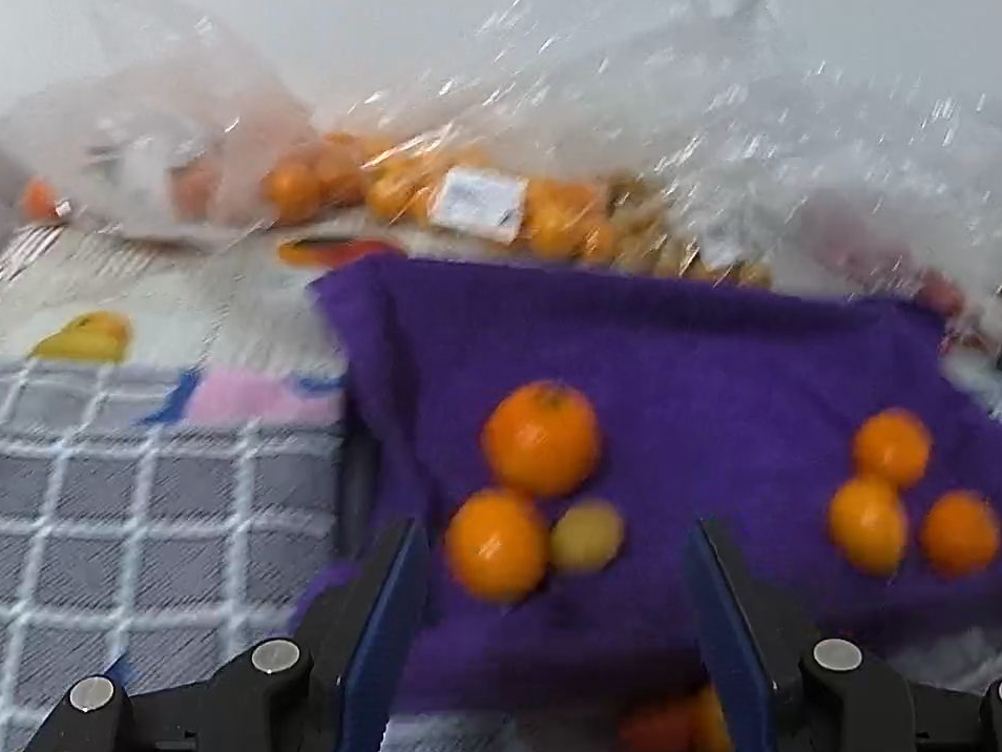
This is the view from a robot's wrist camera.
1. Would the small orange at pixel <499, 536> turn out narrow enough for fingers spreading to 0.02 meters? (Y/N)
N
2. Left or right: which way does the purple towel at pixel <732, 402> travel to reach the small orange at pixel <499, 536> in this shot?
left
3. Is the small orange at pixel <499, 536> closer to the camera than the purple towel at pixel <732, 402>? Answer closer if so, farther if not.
closer
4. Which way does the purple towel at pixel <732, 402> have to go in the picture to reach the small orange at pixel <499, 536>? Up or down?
down
